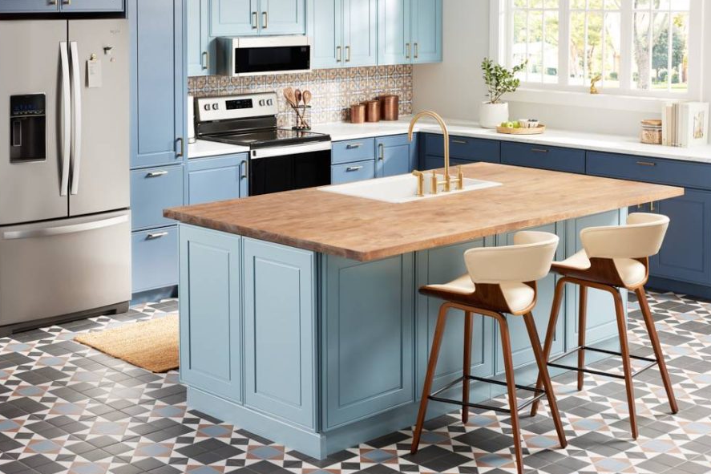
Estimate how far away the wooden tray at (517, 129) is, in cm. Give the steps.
Edges: (496, 127), (545, 130)
Physical span ≈ 33.7 cm
Span in the image = sqrt((545 - 496)^2 + (130 - 127)^2) = 49 px
Focal length ≈ 1120 px
Depth = focal length * physical span / span in the image = 1120 * 33.7 / 49 = 770.3 cm
